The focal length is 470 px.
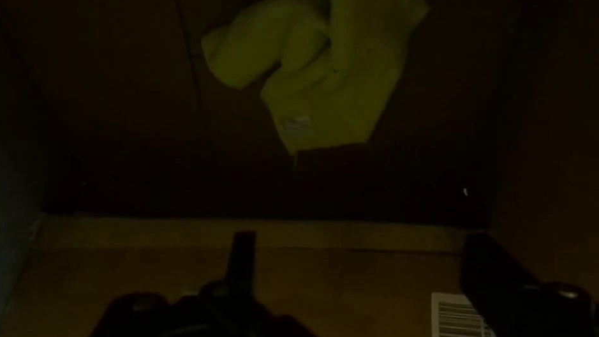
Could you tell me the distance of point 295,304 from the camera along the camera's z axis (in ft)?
1.25

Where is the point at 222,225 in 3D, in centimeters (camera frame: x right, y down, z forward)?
(-7.5, 5.6, 45.1)

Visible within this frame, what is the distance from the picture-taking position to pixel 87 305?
0.41 meters

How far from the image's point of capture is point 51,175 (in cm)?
48.7

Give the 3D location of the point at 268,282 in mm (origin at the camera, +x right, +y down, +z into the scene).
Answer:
(-27, 97, 394)

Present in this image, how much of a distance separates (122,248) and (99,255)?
0.02 m

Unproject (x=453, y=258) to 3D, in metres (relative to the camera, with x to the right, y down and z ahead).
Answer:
(0.130, 0.076, 0.399)

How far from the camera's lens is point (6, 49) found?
0.41 meters

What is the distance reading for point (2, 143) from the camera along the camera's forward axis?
411 millimetres

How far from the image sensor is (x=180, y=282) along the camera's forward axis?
419 millimetres

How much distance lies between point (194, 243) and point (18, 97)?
216mm

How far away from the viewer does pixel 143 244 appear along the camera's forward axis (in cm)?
44.8

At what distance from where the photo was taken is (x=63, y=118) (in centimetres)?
47.8

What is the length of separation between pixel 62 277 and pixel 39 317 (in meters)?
0.04

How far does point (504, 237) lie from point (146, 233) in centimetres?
32.5

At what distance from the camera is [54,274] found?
435 mm

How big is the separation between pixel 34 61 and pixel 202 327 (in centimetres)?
41.6

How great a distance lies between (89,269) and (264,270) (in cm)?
17.4
